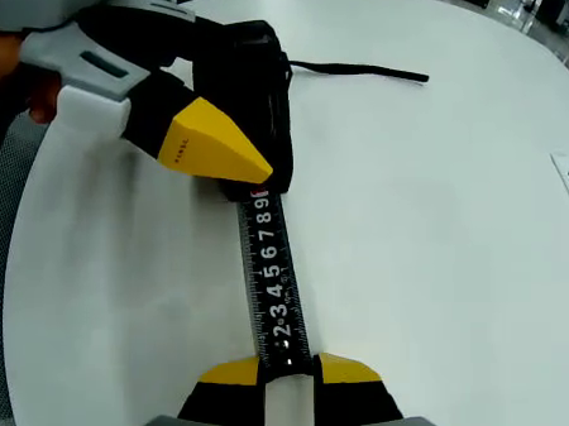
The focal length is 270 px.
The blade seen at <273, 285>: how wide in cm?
2.2 centimeters.

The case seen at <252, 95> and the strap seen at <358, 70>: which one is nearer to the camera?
The case.

